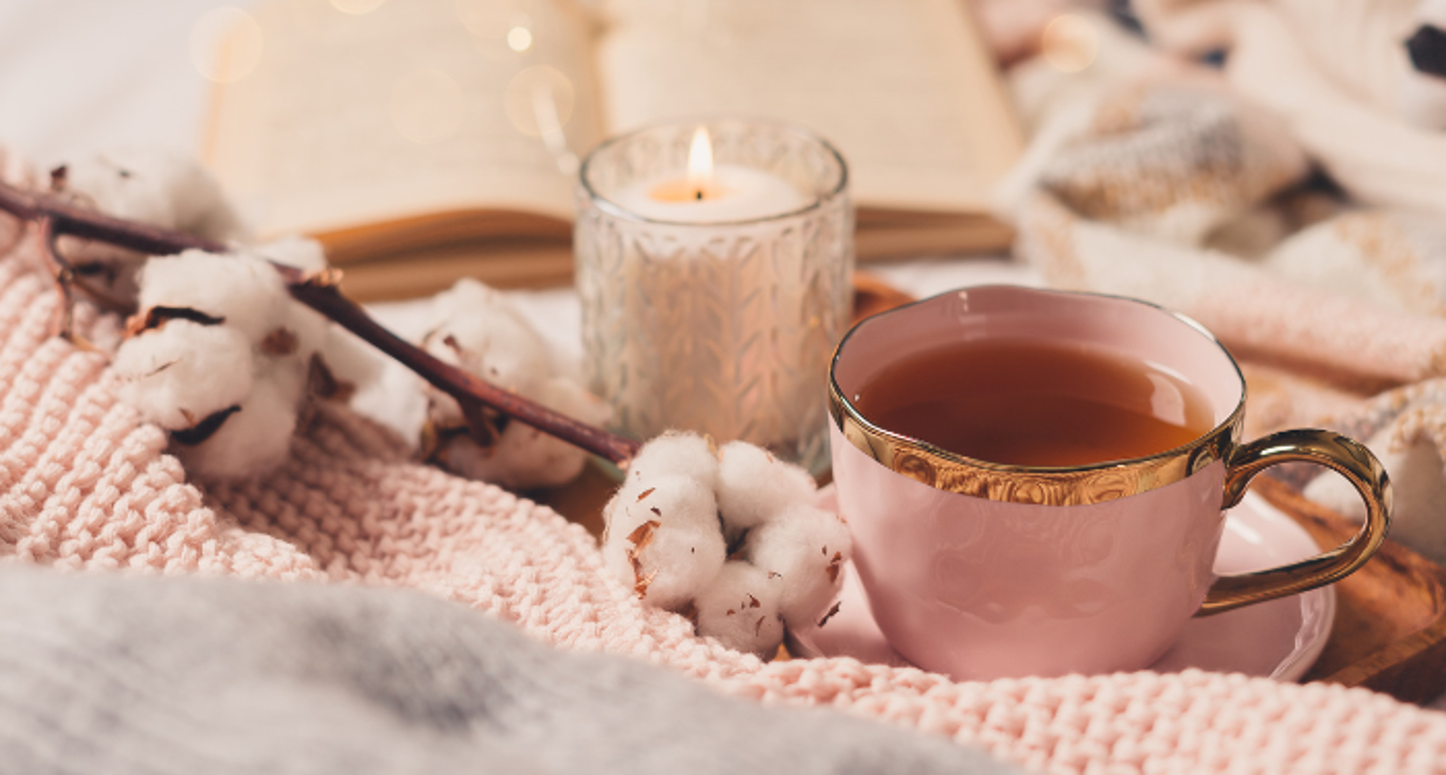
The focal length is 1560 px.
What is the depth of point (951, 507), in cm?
31.5
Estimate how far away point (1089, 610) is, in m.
0.319
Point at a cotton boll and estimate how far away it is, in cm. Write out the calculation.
Pixel: (513, 368)
Edges: (457, 284), (546, 484)
Span in the image = √((546 - 457)² + (484 - 284)²) = 219 px
True span ≈ 5.5 cm
Depth = focal length · true span / span in the image = 1560 · 5.5 / 219 = 39.2 cm
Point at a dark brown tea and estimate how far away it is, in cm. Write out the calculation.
Pixel: (1035, 401)
Edges: (854, 397), (1209, 414)
Span in the image = √((1209 - 854)² + (414 - 397)²) = 355 px
True span ≈ 8.3 cm
Depth = focal length · true span / span in the image = 1560 · 8.3 / 355 = 36.5 cm
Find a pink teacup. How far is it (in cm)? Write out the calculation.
Pixel: (1060, 521)
Edges: (841, 497), (1387, 513)
Span in the image = √((1387 - 841)² + (513 - 497)²) = 546 px
True span ≈ 11.3 cm
Depth = focal length · true span / span in the image = 1560 · 11.3 / 546 = 32.3 cm
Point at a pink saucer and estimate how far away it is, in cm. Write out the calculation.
Pixel: (1201, 639)
Edges: (792, 635), (1333, 602)
Span in the image = √((1333 - 792)² + (635 - 602)²) = 542 px
True span ≈ 12.1 cm
Depth = focal length · true span / span in the image = 1560 · 12.1 / 542 = 34.8 cm
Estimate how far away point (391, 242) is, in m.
0.540
